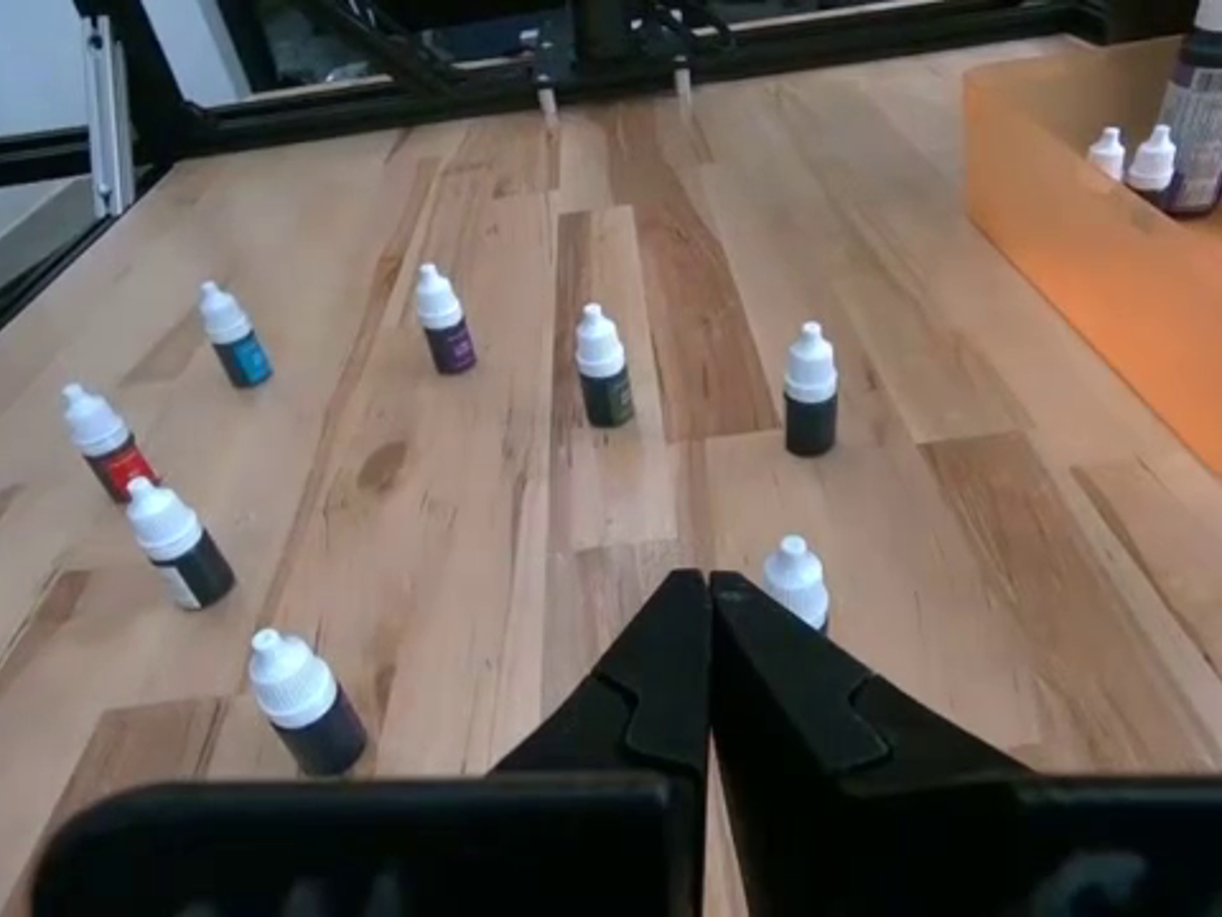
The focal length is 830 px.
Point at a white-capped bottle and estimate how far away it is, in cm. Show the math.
Location: (171, 536)
Edge pixels: (137, 480), (215, 603)
Apparent span = √((215 - 137)² + (603 - 480)²) = 146 px
Actual span ≈ 4.7 cm
Distance = focal length · actual span / apparent span = 830 · 4.7 / 146 = 26.7 cm
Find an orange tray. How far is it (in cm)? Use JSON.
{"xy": [1218, 301], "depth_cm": 24.5}
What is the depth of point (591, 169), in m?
0.548
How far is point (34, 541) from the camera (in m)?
0.312
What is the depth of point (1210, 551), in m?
0.240
